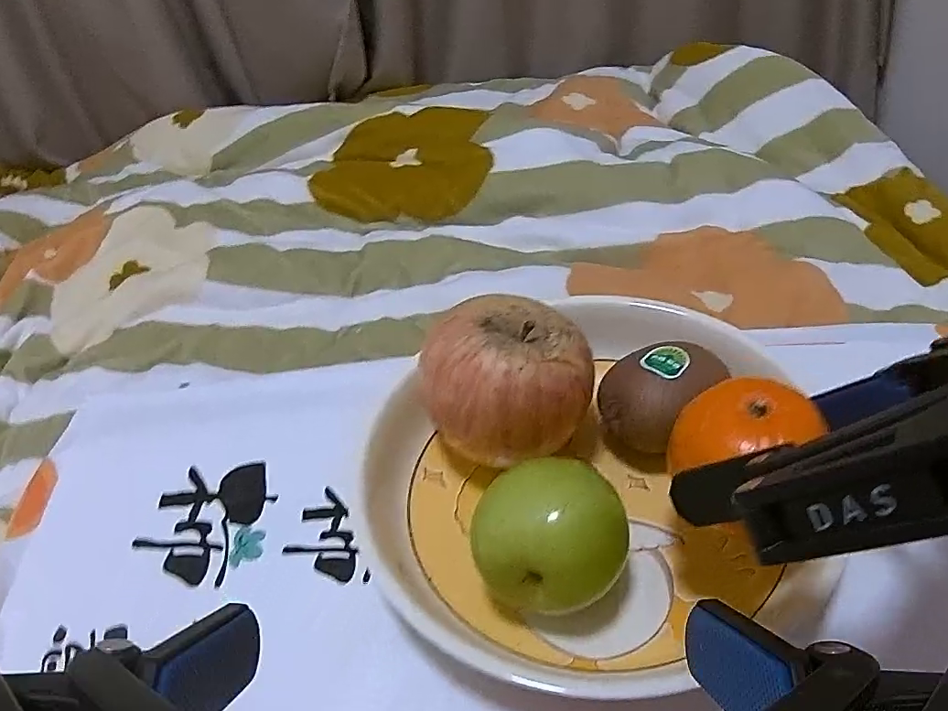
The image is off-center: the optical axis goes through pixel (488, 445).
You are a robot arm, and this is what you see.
Q: Tell me the coordinates of the kiwi in the camera's frame of reference, where the axes are x right, y up, z backward, in metres.
A: (0.077, 0.023, -0.266)
